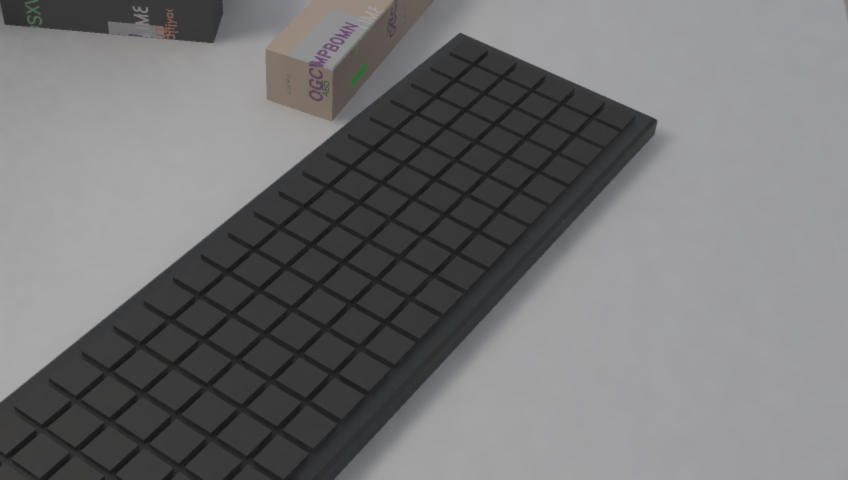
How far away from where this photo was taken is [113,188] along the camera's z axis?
0.658 metres

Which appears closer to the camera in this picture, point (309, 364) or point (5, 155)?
point (309, 364)

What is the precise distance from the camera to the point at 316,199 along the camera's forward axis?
641 mm

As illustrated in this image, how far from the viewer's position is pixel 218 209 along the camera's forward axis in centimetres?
65.1

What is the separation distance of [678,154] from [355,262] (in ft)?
0.676

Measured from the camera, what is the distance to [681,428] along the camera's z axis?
1.863ft

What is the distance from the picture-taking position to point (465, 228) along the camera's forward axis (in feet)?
2.059

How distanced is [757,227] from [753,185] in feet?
0.110

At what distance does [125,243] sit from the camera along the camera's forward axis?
63.0 centimetres

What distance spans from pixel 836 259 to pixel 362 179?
0.242 meters

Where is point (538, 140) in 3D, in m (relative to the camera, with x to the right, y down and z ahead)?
(0.060, -0.052, 0.680)

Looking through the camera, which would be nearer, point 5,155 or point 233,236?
point 233,236

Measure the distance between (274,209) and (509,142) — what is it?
0.132 meters

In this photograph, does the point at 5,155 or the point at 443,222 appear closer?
the point at 443,222

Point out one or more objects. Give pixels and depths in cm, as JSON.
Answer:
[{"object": "keyboard", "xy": [330, 285], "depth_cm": 59.4}]

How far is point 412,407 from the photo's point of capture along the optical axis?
1.860 feet

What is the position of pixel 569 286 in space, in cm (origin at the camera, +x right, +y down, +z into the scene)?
(7.0, 2.2, 62.7)

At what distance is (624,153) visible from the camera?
26.93 inches
